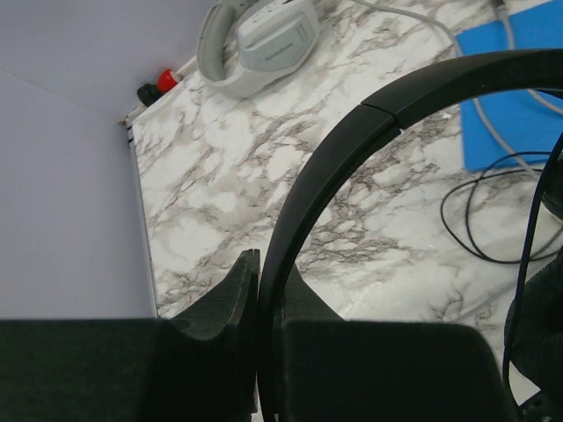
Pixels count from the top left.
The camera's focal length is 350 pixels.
Prompt: Seen from the camera, which is farther off, point <222, 247> or point <456, 178>? Reply in plain English.
Response: I think point <222, 247>.

Prompt: depth from camera for point <308, 18>
Reply in plain English.
Response: Roughly 41.4cm.

Prompt: From the camera, how far is point <156, 23>? Reply in plain English.
Response: Point <156, 23> sits about 53.8cm away.

Prompt: Find the distance between point <266, 305> and the camera. Reply in plain English.
Response: About 9.0cm.

